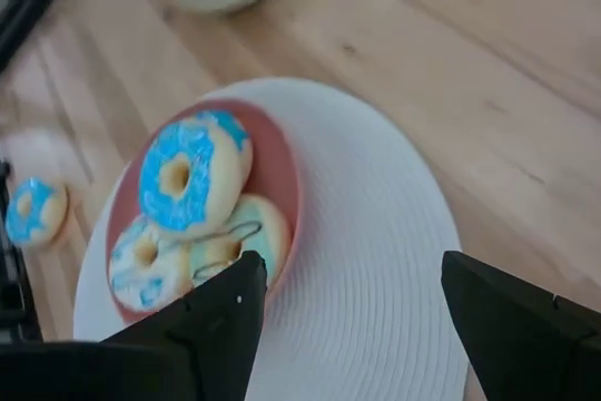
Query: To center the gripper's aim on the white plate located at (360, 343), which vertical direction in the camera picture?
Result: down
Query: Which side of the fingers is the light blue donut located at (21, 224) on, and how far over?
Result: left 34.1 centimetres
Query: hmm, the white plate... left of my hand or right?
Result: right
Query: how far forward must the claw go to be level with the white plate
Result: about 8.7 centimetres
